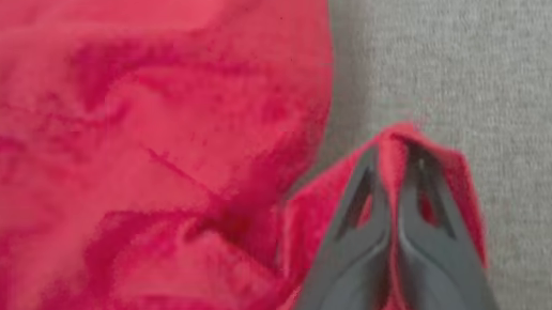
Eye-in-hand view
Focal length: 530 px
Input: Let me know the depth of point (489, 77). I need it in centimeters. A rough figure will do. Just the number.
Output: 16
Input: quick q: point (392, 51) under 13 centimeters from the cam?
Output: No.
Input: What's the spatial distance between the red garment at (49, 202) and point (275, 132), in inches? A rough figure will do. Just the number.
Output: 2
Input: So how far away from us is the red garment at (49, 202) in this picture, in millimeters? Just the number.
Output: 148
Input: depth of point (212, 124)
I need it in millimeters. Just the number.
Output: 144
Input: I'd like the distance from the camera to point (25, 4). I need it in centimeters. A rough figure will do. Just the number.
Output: 18
